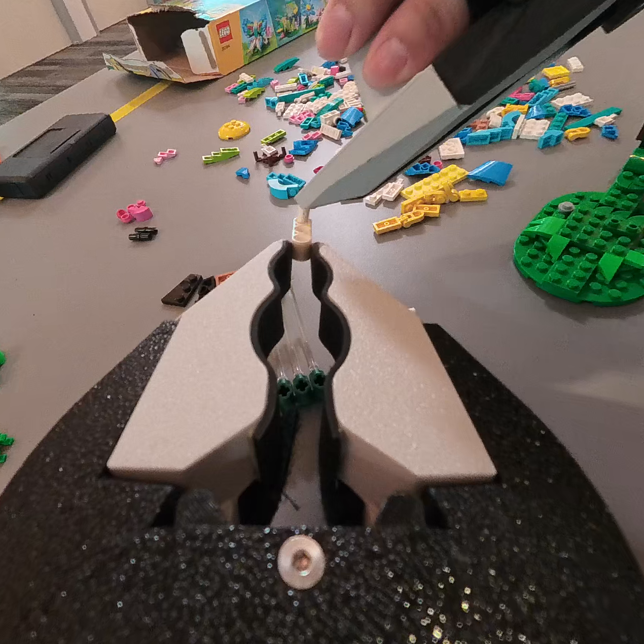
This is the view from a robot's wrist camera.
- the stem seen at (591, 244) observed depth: 8 inches
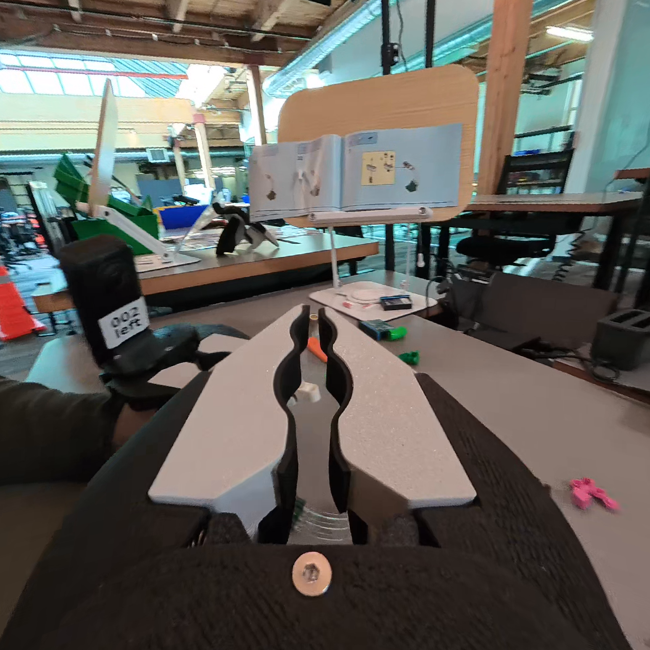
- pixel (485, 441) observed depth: 3 inches
